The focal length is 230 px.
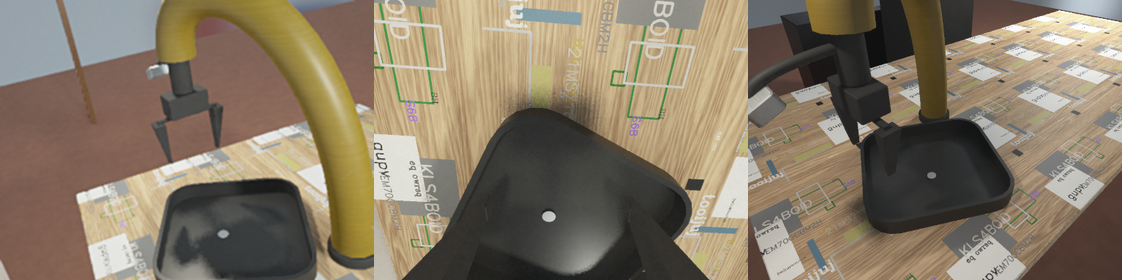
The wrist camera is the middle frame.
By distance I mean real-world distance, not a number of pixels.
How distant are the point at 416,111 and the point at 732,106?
1.291 feet

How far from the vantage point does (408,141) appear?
0.298 meters

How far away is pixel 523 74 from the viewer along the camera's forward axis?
0.874 ft

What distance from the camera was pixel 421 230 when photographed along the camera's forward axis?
0.358m

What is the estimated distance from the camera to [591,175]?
12.53 inches

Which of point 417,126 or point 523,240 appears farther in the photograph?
point 523,240

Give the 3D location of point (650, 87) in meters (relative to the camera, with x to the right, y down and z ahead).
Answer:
(0.108, -0.063, 0.274)

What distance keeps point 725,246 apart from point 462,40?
495 millimetres

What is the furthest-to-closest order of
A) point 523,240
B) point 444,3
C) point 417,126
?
point 523,240, point 417,126, point 444,3

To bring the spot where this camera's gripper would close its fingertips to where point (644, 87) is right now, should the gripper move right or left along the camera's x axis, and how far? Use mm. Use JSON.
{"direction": "right", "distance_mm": 103}

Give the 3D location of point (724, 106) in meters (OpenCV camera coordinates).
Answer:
(0.204, -0.042, 0.284)

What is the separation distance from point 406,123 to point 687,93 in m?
0.352

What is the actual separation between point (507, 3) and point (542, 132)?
5.85 inches

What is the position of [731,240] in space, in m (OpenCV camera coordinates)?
(0.280, 0.165, 0.373)

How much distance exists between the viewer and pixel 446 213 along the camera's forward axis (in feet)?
1.134

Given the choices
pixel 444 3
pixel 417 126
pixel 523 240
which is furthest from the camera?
pixel 523 240

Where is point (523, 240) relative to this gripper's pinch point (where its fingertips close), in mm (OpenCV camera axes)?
(-58, 111, 182)

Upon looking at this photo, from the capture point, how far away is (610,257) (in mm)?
381

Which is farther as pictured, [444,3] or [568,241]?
[568,241]

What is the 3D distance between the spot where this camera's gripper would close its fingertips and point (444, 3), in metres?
0.233

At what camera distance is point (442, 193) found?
33.1cm

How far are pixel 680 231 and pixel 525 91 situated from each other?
28.5 cm

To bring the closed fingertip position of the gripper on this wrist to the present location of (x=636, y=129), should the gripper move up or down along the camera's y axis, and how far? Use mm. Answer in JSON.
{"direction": "up", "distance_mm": 63}

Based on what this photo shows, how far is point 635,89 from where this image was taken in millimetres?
275

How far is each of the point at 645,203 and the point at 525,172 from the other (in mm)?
185

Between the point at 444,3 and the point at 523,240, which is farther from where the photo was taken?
the point at 523,240

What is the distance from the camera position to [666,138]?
0.985 feet
